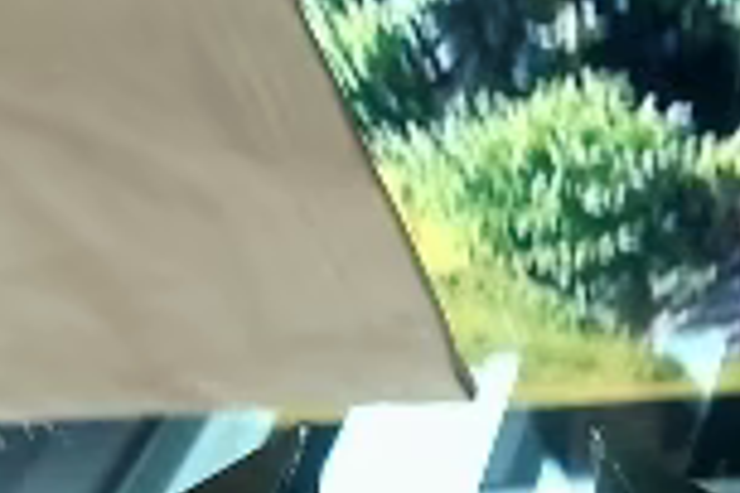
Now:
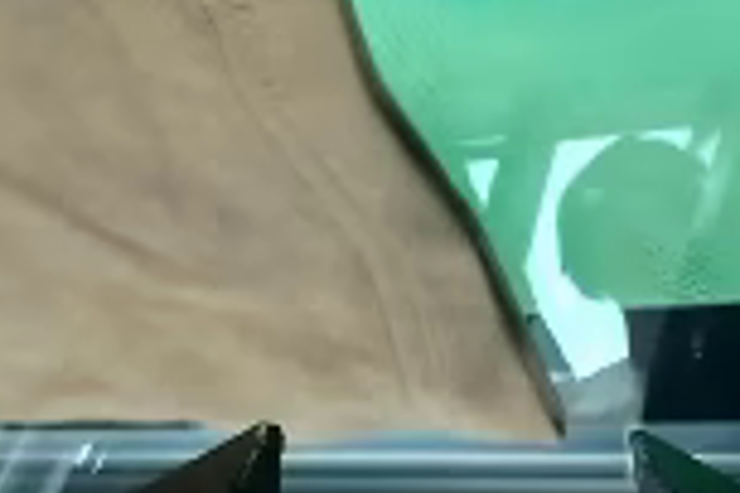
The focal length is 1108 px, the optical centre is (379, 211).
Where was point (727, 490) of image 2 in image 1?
on the gripper
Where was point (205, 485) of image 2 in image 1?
on the gripper
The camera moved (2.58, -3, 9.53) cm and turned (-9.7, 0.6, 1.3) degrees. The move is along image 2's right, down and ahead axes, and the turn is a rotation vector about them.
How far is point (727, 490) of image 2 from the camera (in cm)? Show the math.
Match in image 1: it moves with the camera, so can't triangulate
Estimated depth ≈ 16.1 cm
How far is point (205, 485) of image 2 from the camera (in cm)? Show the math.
Match in image 1: it moves with the camera, so can't triangulate
Estimated depth ≈ 16.1 cm
